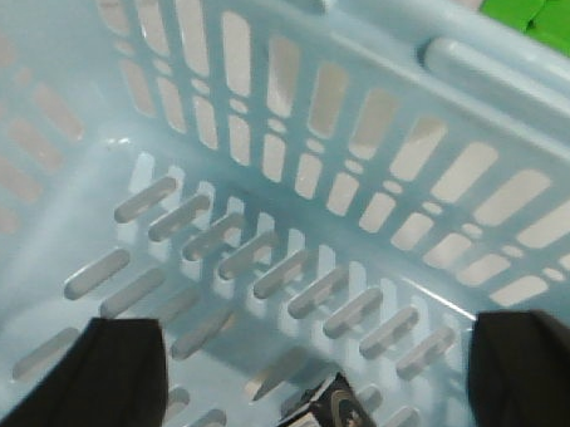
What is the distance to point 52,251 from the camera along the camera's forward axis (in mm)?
336

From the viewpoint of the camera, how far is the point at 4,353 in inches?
12.74

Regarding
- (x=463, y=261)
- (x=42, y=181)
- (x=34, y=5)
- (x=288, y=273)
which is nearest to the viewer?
(x=34, y=5)

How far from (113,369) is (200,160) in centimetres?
25.9

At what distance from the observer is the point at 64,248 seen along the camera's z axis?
33.7 centimetres

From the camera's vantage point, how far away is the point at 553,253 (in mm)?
242

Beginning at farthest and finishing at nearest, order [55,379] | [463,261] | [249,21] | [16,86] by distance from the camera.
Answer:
[463,261]
[16,86]
[249,21]
[55,379]

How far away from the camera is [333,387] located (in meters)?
0.284

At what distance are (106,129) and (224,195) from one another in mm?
73

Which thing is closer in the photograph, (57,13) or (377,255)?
(57,13)

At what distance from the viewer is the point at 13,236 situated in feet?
1.045

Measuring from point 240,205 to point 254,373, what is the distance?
0.091 m

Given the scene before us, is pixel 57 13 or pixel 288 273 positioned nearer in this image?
pixel 57 13

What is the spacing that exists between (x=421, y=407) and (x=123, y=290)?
0.168 meters

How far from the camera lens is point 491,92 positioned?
18.3 cm

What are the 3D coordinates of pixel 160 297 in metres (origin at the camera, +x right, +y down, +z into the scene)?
(-0.066, 0.044, 0.334)

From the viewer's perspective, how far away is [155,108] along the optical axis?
32.0cm

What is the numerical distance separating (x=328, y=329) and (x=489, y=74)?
0.190 metres

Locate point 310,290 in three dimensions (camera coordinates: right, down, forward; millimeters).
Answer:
(14, 42, 338)

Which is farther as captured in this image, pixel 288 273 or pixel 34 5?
pixel 288 273

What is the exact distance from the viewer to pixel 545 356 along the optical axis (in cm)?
9.8

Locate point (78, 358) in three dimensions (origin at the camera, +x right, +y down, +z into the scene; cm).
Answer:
(-3.2, 2.2, 9.9)

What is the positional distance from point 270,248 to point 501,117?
0.178 metres
